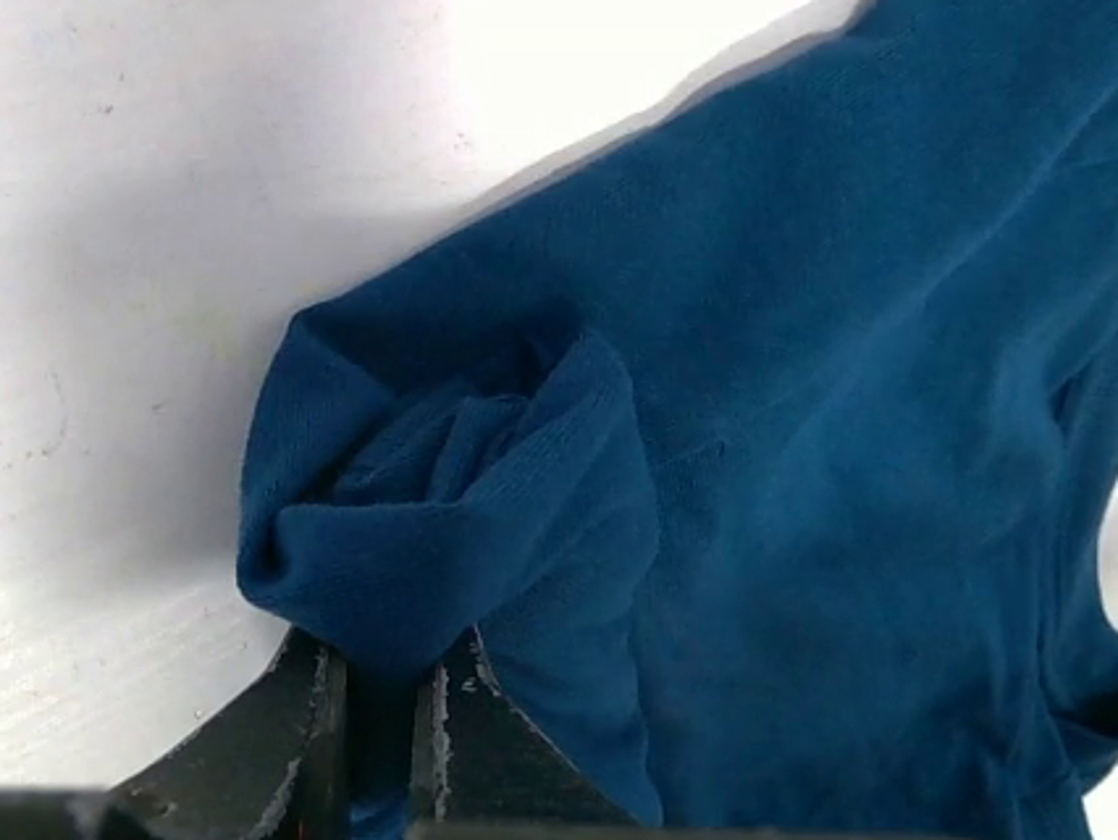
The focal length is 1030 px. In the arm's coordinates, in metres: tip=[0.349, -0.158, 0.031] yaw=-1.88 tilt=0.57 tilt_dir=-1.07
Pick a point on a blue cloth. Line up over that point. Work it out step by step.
Blue cloth: pixel (746, 423)
Going straight down, the gripper lands at: (350, 545)
Error right in the image ≈ 0.067 m
Error up in the image ≈ 0.015 m
Image right, in the arm's axes = (cos(yaw), sin(yaw)) = (cos(-1.88), sin(-1.88)) = (-0.304, -0.953)
Image up, in the arm's axes = (-sin(yaw), cos(yaw)) = (0.953, -0.304)
Move = error right × image right + error up × image up = 0.067 × (-0.304, -0.953) + 0.015 × (0.953, -0.304) = (-0.006, -0.068) m
Goal = tip + move = (0.349, -0.158) + (-0.006, -0.068) = (0.343, -0.226) m
Distance to move = √((-0.006)² + (-0.068)²) = 0.068 m
Already lined up (within 0.02 m)? 0.068 ≥ 0.02, so no
